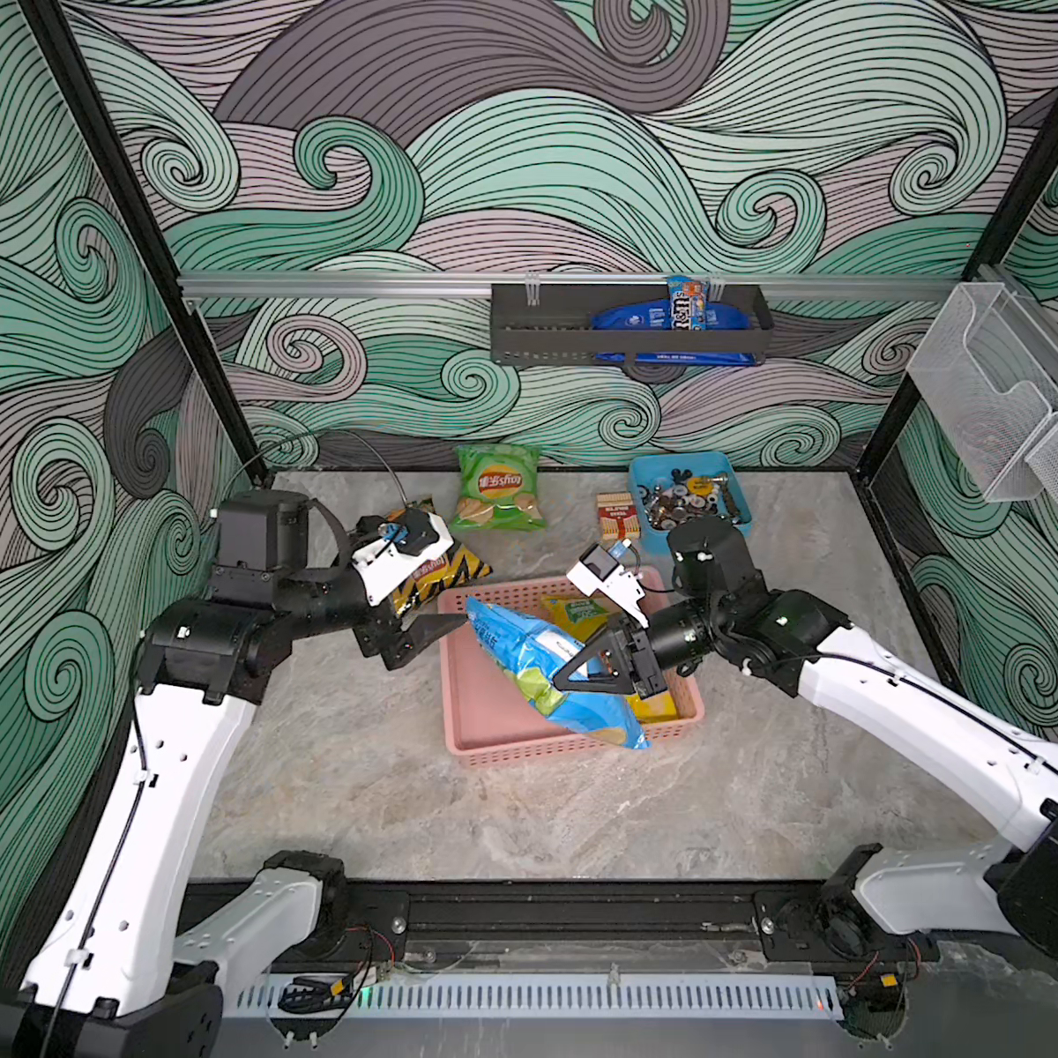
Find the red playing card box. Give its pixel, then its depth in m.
(619, 520), 1.135 m
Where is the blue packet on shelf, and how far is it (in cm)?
(640, 315), 94.7 cm
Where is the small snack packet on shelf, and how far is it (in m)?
(688, 293), 0.925 m
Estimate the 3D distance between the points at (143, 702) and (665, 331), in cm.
78.5
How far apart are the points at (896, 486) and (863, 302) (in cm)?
36.3
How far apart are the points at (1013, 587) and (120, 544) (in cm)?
124.4
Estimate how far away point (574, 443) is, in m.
1.229
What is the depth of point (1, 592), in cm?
67.7
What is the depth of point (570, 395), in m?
1.147
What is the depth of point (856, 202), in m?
0.896
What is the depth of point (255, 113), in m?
0.814
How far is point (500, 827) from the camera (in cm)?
82.5
